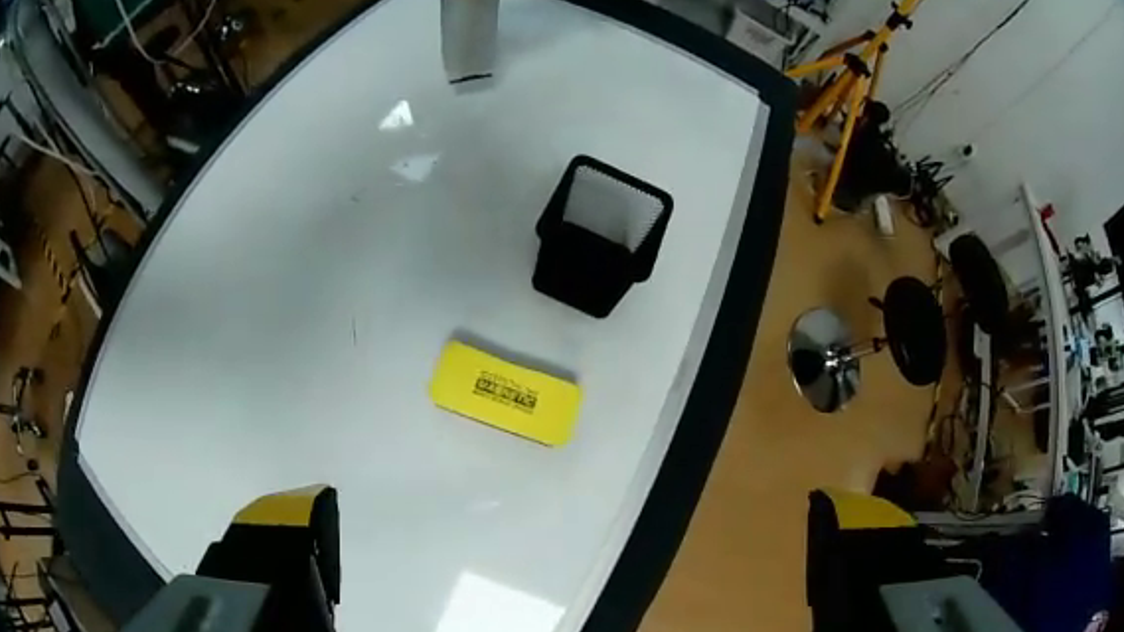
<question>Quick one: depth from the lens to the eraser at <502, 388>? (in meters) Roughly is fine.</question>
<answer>Roughly 0.30 m.</answer>
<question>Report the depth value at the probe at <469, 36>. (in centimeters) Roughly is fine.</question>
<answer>It's about 30 cm away.</answer>
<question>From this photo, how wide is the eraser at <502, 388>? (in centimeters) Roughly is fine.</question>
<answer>Approximately 5 cm.</answer>
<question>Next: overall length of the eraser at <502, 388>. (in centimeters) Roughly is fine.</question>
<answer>Estimated 11 cm.</answer>
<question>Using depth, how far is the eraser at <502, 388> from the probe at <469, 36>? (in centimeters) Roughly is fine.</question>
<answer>Roughly 30 cm in a straight line.</answer>
